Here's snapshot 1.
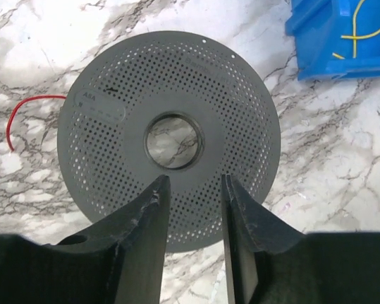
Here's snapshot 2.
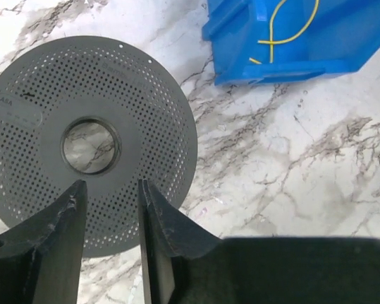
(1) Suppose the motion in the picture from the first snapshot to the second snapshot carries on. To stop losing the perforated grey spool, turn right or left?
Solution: Left.
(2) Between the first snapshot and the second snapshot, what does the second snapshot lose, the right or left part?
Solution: Left.
